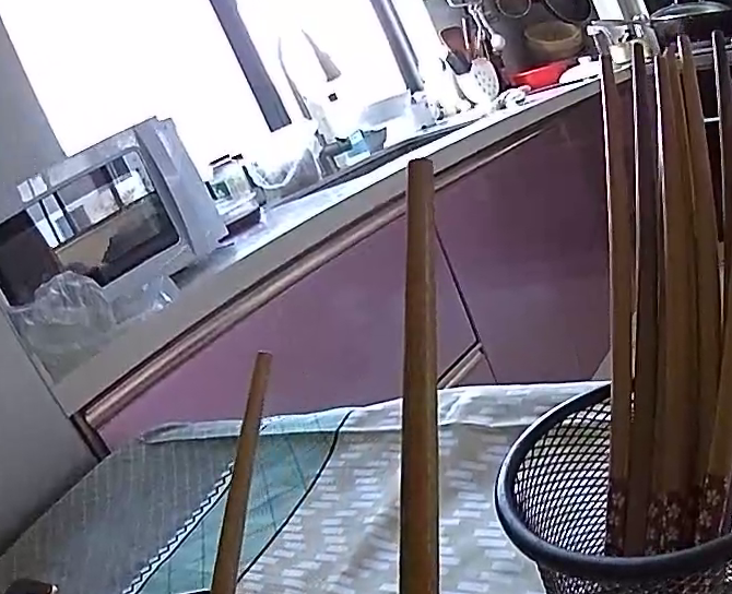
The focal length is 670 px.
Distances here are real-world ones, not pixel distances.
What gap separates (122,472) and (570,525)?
475 mm

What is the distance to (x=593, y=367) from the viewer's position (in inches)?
66.85

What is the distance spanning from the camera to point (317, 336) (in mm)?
998

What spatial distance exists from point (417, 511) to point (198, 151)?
1.73 metres

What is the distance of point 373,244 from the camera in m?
1.12

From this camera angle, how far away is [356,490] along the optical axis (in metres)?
0.39

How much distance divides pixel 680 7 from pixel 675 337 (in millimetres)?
2425

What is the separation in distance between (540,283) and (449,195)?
366 millimetres

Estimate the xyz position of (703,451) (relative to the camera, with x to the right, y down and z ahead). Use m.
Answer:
(0.098, 0.040, 0.173)

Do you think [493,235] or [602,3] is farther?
[602,3]

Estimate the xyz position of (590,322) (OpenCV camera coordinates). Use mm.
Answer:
(590, 50, 1719)

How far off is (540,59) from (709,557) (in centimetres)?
274.3

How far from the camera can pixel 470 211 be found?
1.35m

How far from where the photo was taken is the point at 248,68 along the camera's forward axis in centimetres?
188.1

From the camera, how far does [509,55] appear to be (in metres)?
2.49

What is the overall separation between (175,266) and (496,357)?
671 mm

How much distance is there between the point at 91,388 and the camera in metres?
0.73

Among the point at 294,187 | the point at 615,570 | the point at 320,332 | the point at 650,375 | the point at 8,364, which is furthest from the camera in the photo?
the point at 294,187

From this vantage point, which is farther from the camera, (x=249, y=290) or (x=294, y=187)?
(x=294, y=187)

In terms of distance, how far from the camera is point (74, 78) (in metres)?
1.46

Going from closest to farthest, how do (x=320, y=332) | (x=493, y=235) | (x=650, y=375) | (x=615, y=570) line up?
(x=615, y=570), (x=650, y=375), (x=320, y=332), (x=493, y=235)

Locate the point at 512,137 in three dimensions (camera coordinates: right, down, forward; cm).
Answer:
(33.1, -38.8, 152.8)

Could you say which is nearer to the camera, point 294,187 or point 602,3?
point 294,187
